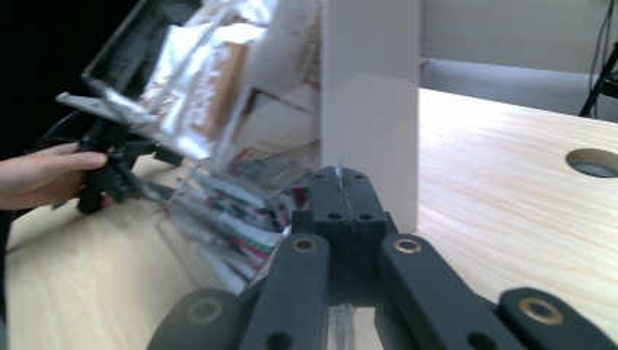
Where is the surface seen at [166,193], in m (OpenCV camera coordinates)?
(-0.175, 0.023, 0.390)

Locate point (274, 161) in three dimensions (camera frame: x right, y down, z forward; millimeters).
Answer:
(-18, -7, 170)

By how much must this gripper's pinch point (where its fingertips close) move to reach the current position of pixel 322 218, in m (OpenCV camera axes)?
(-0.005, 0.005, -0.031)

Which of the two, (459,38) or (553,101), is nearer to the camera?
(553,101)

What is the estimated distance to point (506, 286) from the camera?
0.791 ft

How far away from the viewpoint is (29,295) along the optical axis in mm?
342

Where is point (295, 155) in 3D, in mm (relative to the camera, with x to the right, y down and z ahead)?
(-7, -11, 176)

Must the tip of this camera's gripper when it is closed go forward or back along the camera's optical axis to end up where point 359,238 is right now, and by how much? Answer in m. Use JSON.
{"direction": "back", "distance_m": 0.032}

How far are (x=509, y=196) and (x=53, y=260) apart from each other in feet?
1.692

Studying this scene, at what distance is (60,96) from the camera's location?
336mm

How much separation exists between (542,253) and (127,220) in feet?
1.468

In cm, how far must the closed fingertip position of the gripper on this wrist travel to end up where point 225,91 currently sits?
6.7

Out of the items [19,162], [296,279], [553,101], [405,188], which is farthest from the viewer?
[553,101]

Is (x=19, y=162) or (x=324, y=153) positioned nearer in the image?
(x=324, y=153)

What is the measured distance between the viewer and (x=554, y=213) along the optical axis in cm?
28.1

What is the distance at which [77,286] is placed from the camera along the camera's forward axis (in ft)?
1.103

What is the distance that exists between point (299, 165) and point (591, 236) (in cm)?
25.5

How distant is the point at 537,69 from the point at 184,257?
1.961 meters

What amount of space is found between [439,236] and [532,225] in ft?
0.261

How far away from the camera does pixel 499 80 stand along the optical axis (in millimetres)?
1639

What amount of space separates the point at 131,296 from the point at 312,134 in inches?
10.34

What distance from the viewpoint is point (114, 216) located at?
1.371 ft

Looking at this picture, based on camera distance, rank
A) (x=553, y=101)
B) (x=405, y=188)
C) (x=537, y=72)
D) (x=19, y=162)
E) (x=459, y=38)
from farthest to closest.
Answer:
1. (x=459, y=38)
2. (x=537, y=72)
3. (x=553, y=101)
4. (x=19, y=162)
5. (x=405, y=188)

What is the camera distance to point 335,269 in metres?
0.082

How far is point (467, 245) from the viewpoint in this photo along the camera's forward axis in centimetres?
27.5

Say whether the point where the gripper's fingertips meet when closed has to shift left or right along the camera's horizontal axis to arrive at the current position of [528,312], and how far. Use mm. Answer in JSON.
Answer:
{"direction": "right", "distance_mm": 28}

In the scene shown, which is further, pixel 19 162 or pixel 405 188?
pixel 19 162
